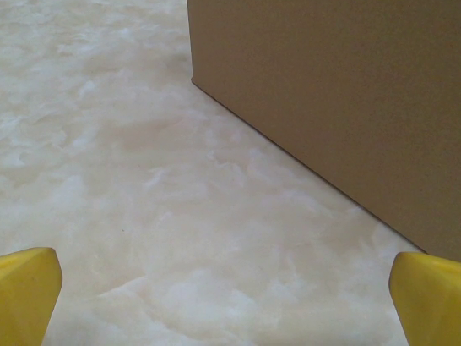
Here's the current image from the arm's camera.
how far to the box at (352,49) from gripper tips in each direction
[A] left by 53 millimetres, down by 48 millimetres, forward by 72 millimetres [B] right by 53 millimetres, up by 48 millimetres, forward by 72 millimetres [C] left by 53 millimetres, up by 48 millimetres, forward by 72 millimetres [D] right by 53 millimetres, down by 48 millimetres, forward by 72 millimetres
[B] right by 53 millimetres, up by 48 millimetres, forward by 72 millimetres
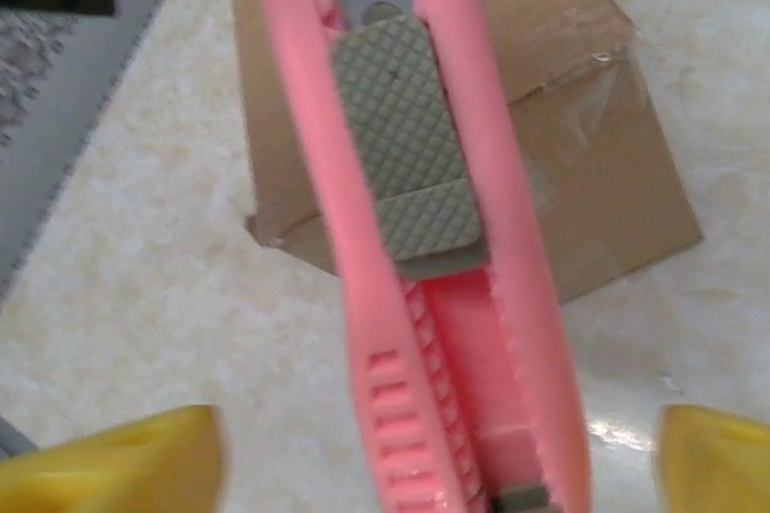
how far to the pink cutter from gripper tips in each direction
right by 3 millimetres, up by 10 millimetres, back by 1 millimetre
